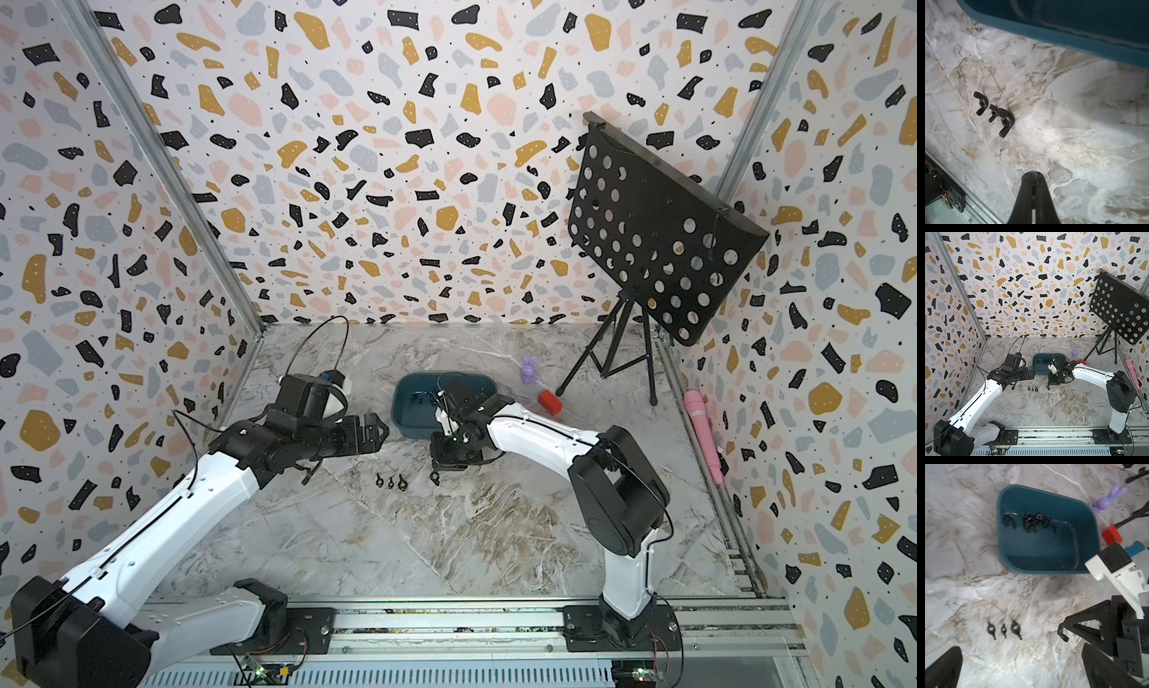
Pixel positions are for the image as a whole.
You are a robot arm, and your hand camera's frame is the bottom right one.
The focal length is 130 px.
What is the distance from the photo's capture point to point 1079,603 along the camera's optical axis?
0.351 m

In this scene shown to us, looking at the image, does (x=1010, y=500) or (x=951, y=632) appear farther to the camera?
(x=1010, y=500)

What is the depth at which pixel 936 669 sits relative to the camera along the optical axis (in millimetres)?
62

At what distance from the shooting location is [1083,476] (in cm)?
44.1

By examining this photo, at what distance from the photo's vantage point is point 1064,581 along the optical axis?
1.113ft

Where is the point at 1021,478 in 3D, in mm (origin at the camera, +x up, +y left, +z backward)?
(234, 42, -329)

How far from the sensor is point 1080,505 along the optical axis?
0.314m

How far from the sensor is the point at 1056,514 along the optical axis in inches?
13.09

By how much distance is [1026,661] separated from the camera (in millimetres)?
260

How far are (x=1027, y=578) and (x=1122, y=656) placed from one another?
20.0 centimetres

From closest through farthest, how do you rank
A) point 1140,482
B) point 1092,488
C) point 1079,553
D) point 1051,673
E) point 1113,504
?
point 1051,673 → point 1079,553 → point 1092,488 → point 1113,504 → point 1140,482

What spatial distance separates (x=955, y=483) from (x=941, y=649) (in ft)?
1.004

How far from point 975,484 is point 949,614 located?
0.263 m

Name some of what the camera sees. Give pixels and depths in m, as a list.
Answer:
- storage box (1039,551): 0.315 m

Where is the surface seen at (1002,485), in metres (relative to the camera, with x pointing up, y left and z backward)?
(0.202, 0.085, -0.300)

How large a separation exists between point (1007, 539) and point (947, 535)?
118 mm

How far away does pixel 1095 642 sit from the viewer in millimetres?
199

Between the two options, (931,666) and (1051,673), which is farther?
(1051,673)
